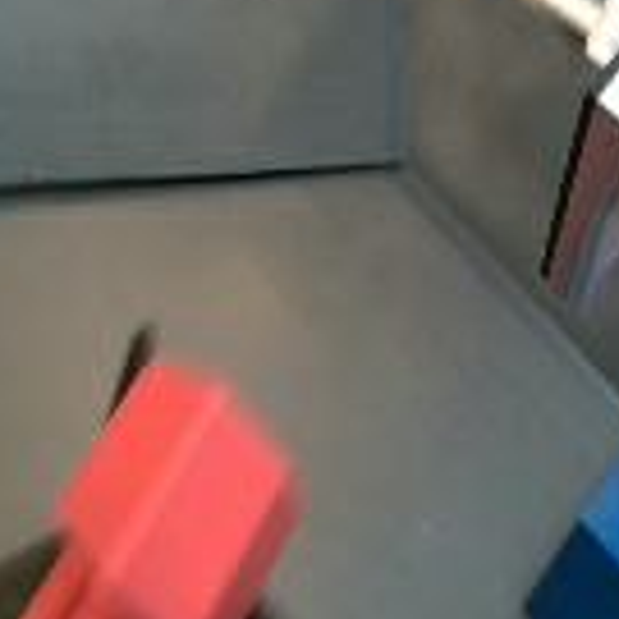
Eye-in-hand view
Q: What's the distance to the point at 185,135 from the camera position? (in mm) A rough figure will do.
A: 447 millimeters
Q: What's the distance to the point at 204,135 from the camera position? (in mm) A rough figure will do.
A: 459 millimeters
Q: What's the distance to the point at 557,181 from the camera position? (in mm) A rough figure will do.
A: 573 millimeters
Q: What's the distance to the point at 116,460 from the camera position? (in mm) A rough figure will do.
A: 189 millimeters
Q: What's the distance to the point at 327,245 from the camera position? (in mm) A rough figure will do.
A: 486 millimeters
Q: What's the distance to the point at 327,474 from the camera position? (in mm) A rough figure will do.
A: 348 millimeters
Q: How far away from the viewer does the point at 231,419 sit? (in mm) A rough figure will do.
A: 175 millimeters
